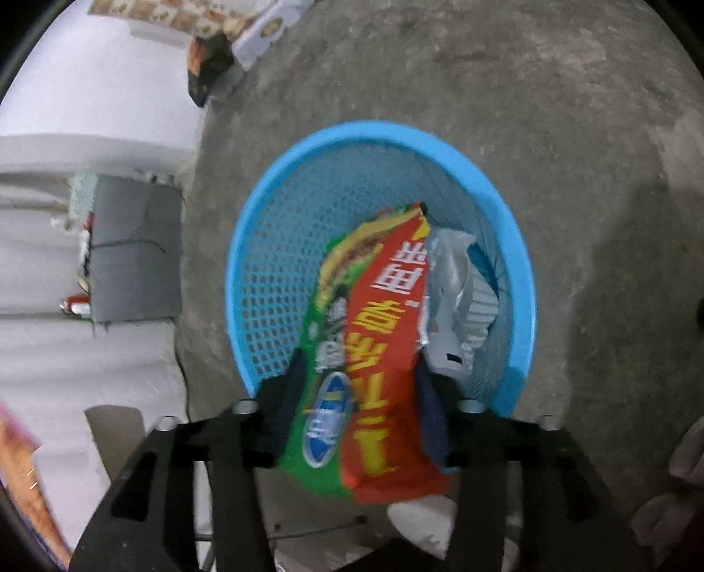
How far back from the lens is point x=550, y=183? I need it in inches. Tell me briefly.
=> From the lens, point x=550, y=183 is about 11.0 inches away.
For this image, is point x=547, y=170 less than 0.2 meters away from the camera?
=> No
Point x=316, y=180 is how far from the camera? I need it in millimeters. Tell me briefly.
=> The estimated depth of point x=316, y=180 from the camera is 245 millimeters.
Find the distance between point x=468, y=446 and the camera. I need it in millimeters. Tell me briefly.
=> Point x=468, y=446 lies at roughly 59 millimeters from the camera.
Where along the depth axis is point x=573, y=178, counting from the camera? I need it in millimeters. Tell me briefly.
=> The estimated depth of point x=573, y=178 from the camera is 256 millimeters.
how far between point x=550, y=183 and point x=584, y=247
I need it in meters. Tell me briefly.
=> The actual distance between point x=550, y=183 and point x=584, y=247 is close to 0.096 meters.
